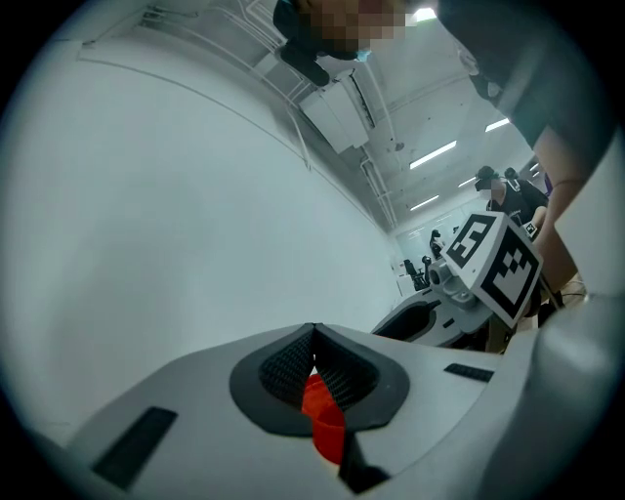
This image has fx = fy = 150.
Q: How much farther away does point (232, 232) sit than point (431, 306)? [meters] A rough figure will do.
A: 0.24 metres
